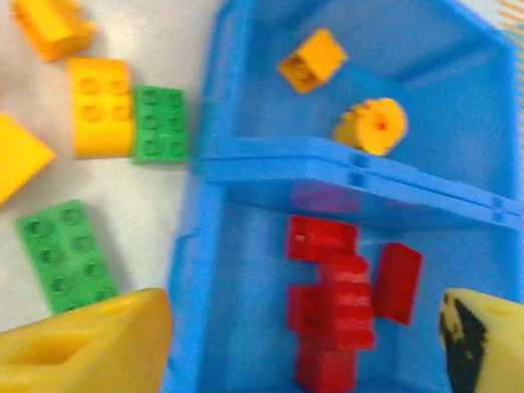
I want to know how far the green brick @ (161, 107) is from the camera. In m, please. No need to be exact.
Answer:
I'd say 0.25 meters.
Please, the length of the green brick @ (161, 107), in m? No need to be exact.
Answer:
My estimate is 0.05 meters.
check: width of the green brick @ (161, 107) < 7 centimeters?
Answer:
Yes
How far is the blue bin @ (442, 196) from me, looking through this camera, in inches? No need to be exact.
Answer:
I'd estimate 10 inches.
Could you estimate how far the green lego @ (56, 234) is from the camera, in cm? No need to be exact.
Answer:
21 centimeters from the camera.
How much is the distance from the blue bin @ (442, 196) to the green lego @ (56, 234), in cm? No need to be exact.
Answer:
Around 22 centimeters.
